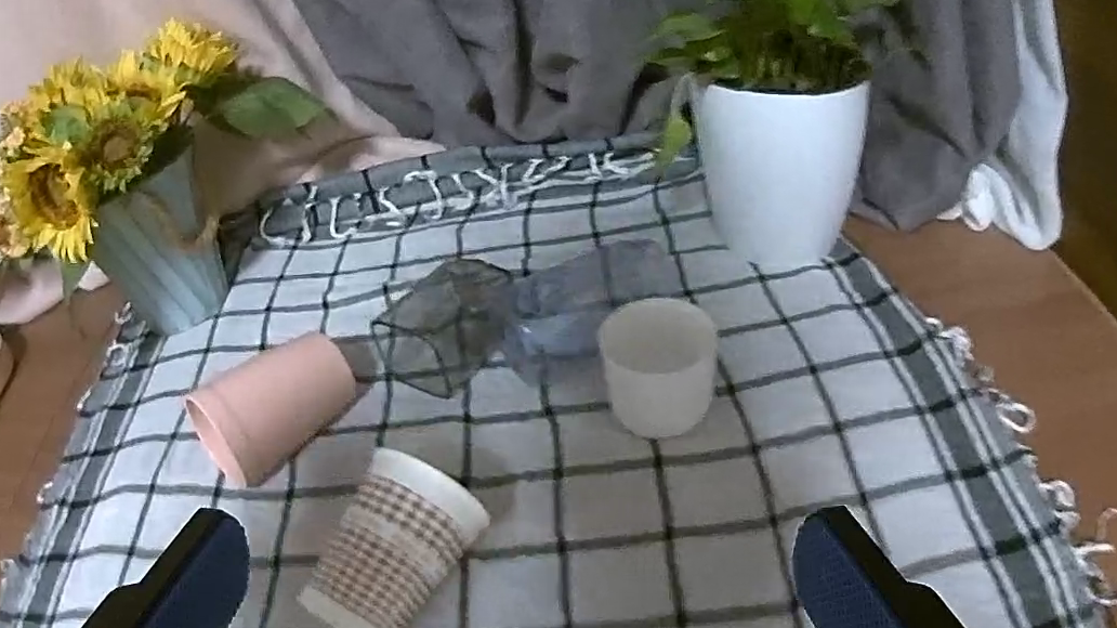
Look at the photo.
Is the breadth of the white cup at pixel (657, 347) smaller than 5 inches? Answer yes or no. yes
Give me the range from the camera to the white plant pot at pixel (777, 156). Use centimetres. Estimated at 43.5 centimetres.
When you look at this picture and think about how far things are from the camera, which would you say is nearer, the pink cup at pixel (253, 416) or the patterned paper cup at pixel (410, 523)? It's the patterned paper cup.
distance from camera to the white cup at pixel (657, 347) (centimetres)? Looks like 37.4 centimetres.
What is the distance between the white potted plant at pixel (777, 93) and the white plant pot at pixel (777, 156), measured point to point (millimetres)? Around 48 millimetres, point to point.
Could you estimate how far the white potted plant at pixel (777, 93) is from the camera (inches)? The camera is 15.9 inches from the white potted plant at pixel (777, 93).
